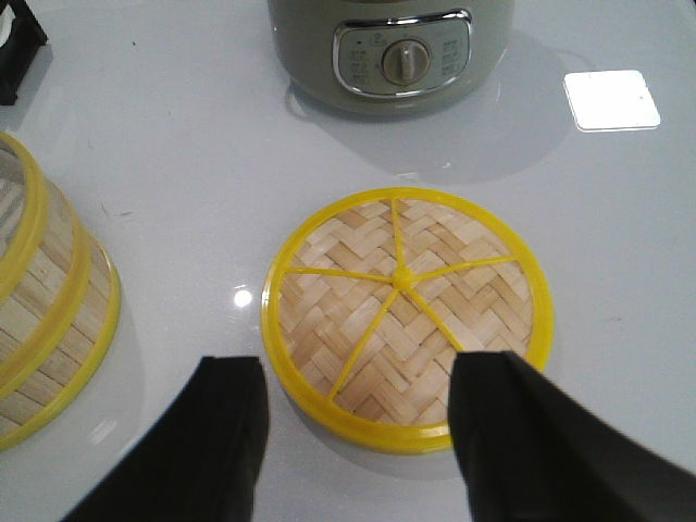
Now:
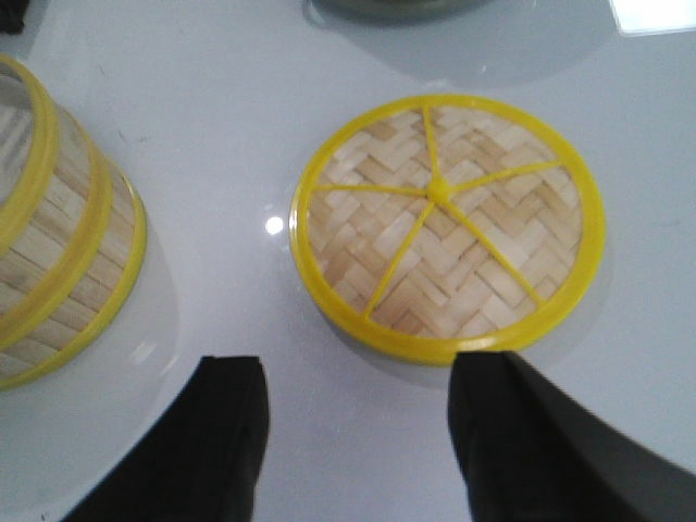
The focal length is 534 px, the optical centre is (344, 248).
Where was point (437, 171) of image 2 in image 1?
[402, 260]
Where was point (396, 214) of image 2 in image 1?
[363, 299]
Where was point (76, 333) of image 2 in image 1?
[40, 407]
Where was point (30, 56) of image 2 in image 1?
[21, 127]
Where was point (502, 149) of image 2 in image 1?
[462, 242]
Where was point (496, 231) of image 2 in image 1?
[455, 320]
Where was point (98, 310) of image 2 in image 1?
[64, 384]
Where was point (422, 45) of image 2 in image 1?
[393, 141]
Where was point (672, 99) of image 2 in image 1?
[616, 203]
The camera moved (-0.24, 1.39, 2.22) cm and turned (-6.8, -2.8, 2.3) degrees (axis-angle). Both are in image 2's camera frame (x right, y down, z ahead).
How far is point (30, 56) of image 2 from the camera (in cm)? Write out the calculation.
In image 1: (21, 127)
Lens distortion: small
Without the rotation = (21, 127) rotated by (6.8, 2.8, -2.3) degrees = (40, 76)
Shift in y = 76 - 56 = 20 px
Pixels from centre = 76 - 248 = -172 px
Depth = (focal length * move down - pixels from centre * move ahead) / shift = (534 * 1.39 - (-172) * 2.22) / 20 = (742.26 - (-381.84)) / 20 = 1124.1 / 20 = 56.2 cm
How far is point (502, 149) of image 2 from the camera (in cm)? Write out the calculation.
In image 1: (462, 242)
Lens distortion: small
Without the rotation = (462, 242) rotated by (6.8, 2.8, -2.3) degrees = (489, 172)
Shift in y = 172 - 149 = 23 px
Pixels from centre = 172 - 248 = -76 px
Depth = (focal length * move down - pixels from centre * move ahead) / shift = (534 * 1.39 - (-76) * 2.22) / 23 = (742.26 - (-168.72)) / 23 = 910.98 / 23 = 39.6 cm
